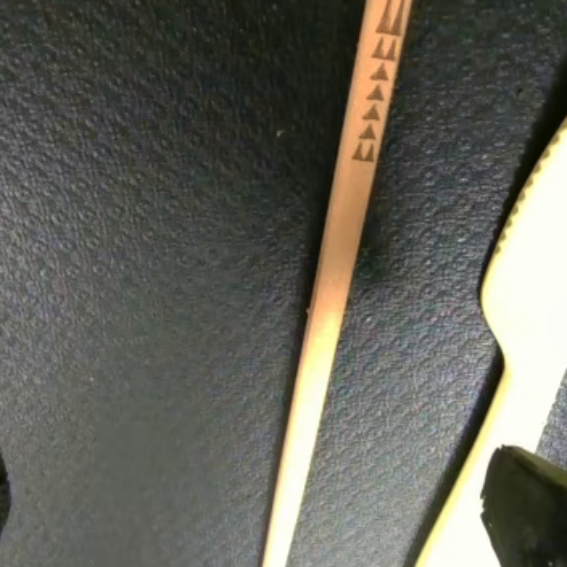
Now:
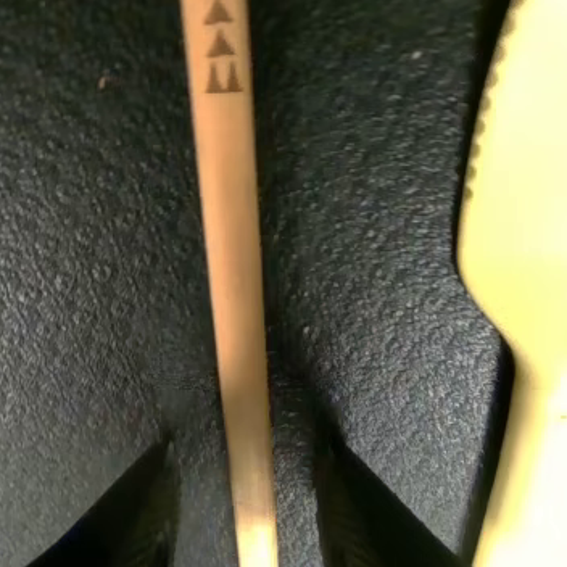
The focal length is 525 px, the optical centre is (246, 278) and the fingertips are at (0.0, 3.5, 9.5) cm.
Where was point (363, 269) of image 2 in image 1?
[417, 285]
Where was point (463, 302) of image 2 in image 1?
[478, 319]
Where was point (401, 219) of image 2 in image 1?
[450, 257]
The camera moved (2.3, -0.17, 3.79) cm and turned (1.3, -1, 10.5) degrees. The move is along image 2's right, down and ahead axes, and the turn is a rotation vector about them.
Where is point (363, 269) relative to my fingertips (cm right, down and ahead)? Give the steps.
Match in image 1: (417, 285)
Lens distortion: small
Corrected for the turn = (417, 285) rotated by (-1.3, 1, -10.5) degrees = (427, 265)
Disparity in x = 427 − 363 = 64 px
Pixels from centre = 427 − 246 = 181 px
Depth = (focal length × move right − pixels from centre × move ahead) ÷ disparity = (525 × 2.3 − 181 × 3.79) ÷ 64 = (1207.5 − 685.99) ÷ 64 = 521.51 ÷ 64 = 8.1 cm
Right of the camera = (x − centre x) × depth ÷ focal length = (363 − 246) × 8.1 ÷ 525 = 1.8 cm
Down from the camera = (y − centre y) × depth ÷ focal length = (269 − 278) × 8.1 ÷ 525 = -0.1 cm
From the fingertips = (right, down, depth) − fingertips = (1.8, -0.1, 8.1) − (0.0, 3.5, 9.5) = (1.8, -3.6, -1.4) cm
Is that point where the fingertips would close? no
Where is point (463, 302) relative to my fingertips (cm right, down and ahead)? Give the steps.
Match in image 1: (478, 319)
Lens distortion: small
Corrected for the turn = (478, 319) rotated by (-1.3, 1, -10.5) degrees = (494, 287)
Disparity in x = 494 − 463 = 31 px
Pixels from centre = 494 − 246 = 248 px
Depth = (focal length × move right − pixels from centre × move ahead) ÷ disparity = (525 × 2.3 − 248 × 3.79) ÷ 31 = (1207.5 − 939.92) ÷ 31 = 267.58 ÷ 31 = 8.6 cm
Right of the camera = (x − centre x) × depth ÷ focal length = (463 − 246) × 8.6 ÷ 525 = 3.6 cm
Down from the camera = (y − centre y) × depth ÷ focal length = (302 − 278) × 8.6 ÷ 525 = 0.4 cm
From the fingertips = (right, down, depth) − fingertips = (3.6, 0.4, 8.6) − (0.0, 3.5, 9.5) = (3.6, -3.1, -0.9) cm
Is that point where the fingertips would close? no
